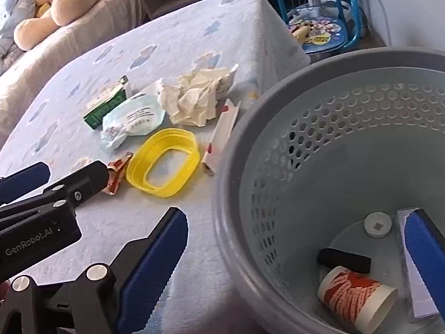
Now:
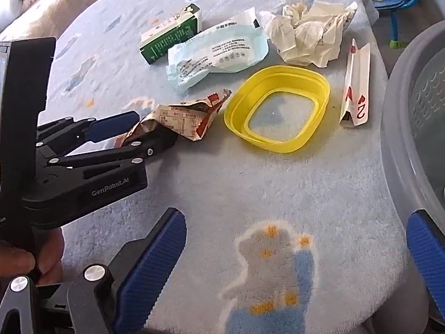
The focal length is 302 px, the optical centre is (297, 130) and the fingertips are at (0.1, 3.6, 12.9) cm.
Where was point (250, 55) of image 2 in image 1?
[153, 120]
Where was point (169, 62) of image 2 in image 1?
[103, 128]
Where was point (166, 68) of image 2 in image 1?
[101, 133]
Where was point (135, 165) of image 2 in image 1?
[56, 209]
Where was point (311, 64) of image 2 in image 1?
[192, 124]
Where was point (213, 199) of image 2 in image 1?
[119, 234]
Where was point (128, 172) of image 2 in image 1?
[51, 219]
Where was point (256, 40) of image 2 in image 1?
[158, 107]
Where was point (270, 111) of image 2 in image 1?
[162, 165]
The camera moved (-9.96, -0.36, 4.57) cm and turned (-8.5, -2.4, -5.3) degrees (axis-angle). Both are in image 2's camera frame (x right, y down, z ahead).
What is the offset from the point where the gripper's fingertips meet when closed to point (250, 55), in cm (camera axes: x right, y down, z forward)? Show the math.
In image 1: (153, 120)
Lens distortion: too large to triangulate
Estimated depth ≈ 25.9 cm
Right of the camera ≈ -4.2 cm
Down from the camera ≈ -6.7 cm
From the fingertips = (right, down, depth) - fingertips = (-4.2, -6.7, 25.9) - (0.1, 3.6, 12.9) = (-4.3, -10.3, 13.0) cm
Would the fingertips close on that exact spot? no
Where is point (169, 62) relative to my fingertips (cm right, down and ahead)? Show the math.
In image 1: (103, 128)
Lens distortion: too large to triangulate
Estimated depth ≈ 29.3 cm
Right of the camera ≈ -13.5 cm
Down from the camera ≈ -7.3 cm
From the fingertips = (right, down, depth) - fingertips = (-13.5, -7.3, 29.3) - (0.1, 3.6, 12.9) = (-13.6, -10.9, 16.4) cm
Would the fingertips close on that exact spot? no
